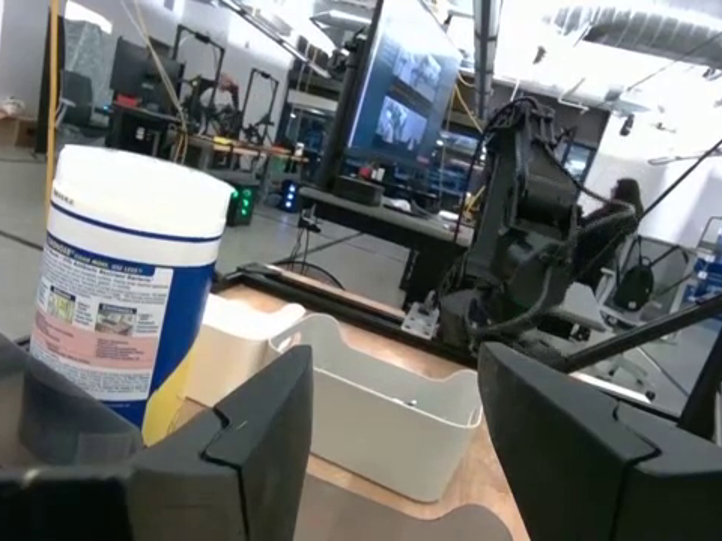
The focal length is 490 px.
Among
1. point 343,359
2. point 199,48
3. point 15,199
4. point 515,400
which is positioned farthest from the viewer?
point 199,48

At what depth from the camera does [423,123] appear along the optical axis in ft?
4.23

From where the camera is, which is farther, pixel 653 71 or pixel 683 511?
pixel 653 71

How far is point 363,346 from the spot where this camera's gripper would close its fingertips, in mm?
618

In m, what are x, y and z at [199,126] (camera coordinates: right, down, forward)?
(-1.473, -1.307, 4.394)

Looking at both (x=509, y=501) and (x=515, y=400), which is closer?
(x=515, y=400)

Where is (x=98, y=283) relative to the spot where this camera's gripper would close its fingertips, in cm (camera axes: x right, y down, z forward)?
(-16.5, -1.3, 17.7)

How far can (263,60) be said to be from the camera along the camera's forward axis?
507.0 centimetres

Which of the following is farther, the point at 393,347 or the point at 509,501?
the point at 393,347

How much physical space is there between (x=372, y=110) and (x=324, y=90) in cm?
457.4

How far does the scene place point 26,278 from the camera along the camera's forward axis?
2454 mm

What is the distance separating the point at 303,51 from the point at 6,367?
539.8 centimetres

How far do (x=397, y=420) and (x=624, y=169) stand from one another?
5.50 metres

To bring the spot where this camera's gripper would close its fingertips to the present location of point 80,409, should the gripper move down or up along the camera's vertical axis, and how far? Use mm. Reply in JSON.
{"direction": "down", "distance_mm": 64}

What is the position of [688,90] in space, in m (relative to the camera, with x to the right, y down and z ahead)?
(3.208, -1.765, 4.830)

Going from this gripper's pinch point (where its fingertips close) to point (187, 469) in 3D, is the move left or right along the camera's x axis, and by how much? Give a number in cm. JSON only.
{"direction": "left", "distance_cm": 2.8}

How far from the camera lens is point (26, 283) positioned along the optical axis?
2.40 meters

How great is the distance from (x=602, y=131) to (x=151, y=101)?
441.5cm

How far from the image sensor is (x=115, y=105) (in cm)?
403.8

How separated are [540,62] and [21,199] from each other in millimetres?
4950

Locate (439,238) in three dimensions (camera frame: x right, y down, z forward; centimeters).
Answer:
(23.2, -9.5, 144.7)

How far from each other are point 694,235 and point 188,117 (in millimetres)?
4913

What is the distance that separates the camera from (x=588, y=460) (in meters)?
0.07

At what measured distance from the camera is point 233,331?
0.43 metres

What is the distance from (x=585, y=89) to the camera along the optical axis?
5.05 meters

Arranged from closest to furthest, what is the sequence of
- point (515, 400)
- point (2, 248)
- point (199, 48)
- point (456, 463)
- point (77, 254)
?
point (515, 400), point (77, 254), point (456, 463), point (2, 248), point (199, 48)

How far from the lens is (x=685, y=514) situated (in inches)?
1.97
